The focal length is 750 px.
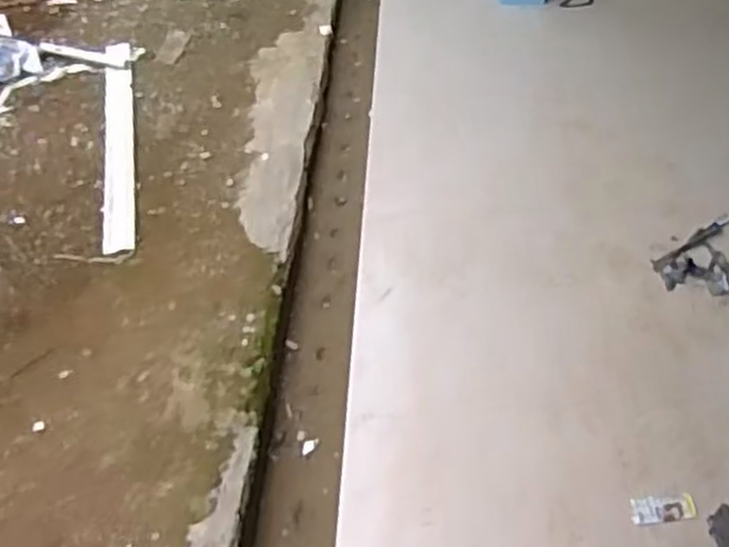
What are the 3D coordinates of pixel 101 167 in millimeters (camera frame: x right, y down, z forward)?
(-780, -341, 2483)

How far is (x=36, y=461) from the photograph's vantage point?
1.88 m

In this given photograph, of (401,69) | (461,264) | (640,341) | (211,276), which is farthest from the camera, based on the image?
(401,69)

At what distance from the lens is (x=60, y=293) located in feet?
7.12

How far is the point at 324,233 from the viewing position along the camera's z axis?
2449mm

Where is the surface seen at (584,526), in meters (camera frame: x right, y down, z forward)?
(0.430, 0.482, 1.479)

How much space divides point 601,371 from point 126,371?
112.4 centimetres

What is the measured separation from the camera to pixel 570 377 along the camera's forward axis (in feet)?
5.40

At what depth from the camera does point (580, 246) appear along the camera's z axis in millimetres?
1945

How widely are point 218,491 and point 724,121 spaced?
72.50 inches

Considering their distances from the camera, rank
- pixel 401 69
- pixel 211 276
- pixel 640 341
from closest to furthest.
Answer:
pixel 640 341 → pixel 211 276 → pixel 401 69

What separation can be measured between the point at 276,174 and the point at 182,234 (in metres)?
0.33

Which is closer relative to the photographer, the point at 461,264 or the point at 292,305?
the point at 461,264

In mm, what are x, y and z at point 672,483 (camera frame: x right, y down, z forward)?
(621, 421, 1495)

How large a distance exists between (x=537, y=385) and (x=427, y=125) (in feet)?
3.45

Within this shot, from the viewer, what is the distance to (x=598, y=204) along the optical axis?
2076 millimetres

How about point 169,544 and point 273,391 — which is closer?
point 169,544

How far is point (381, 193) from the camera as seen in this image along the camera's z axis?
86.00 inches

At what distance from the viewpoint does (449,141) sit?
2.35 meters

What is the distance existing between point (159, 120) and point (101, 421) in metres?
1.11

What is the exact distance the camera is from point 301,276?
2.34 meters

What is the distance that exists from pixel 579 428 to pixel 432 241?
0.67m

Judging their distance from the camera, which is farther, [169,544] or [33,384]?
[33,384]
